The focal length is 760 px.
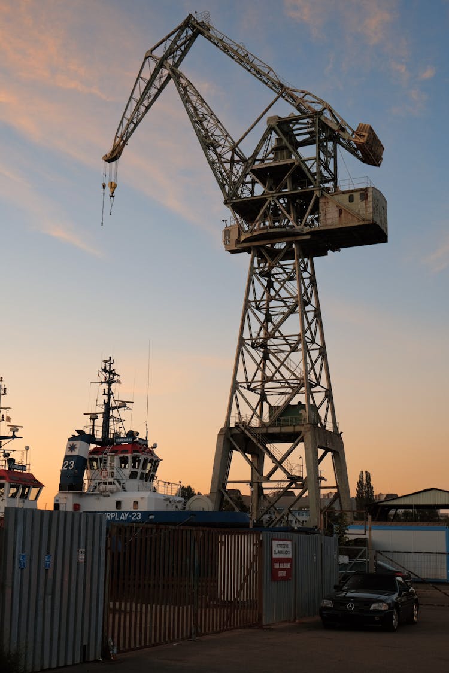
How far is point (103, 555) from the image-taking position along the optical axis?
16.4m

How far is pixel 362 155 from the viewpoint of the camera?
51562 mm

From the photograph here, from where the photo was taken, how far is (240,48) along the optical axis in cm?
5516

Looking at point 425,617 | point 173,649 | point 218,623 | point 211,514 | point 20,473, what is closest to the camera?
point 173,649

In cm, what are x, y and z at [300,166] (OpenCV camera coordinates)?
(517, -1162, 5225)

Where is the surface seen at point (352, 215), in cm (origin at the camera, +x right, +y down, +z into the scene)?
(832, -783, 4953)

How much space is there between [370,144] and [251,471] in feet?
78.1

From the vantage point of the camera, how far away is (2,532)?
45.8ft

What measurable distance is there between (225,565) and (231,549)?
0.56m

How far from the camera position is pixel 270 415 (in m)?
51.2

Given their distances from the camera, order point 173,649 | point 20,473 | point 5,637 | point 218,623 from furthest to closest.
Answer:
point 20,473, point 218,623, point 173,649, point 5,637

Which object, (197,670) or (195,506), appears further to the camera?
(195,506)

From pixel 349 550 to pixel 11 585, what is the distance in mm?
40135

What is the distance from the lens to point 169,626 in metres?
18.0

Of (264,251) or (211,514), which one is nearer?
(211,514)

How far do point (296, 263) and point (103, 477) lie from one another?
19273mm

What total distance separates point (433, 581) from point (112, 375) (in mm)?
26671

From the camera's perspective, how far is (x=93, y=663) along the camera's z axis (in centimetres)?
1537

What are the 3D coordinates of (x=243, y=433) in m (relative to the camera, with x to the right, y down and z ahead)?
(1.26, 6.47, 51.03)

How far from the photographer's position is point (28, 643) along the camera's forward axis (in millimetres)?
14023

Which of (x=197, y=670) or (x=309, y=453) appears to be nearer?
(x=197, y=670)

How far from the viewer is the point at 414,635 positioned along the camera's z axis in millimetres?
20875

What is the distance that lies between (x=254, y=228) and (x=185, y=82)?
12.8 metres
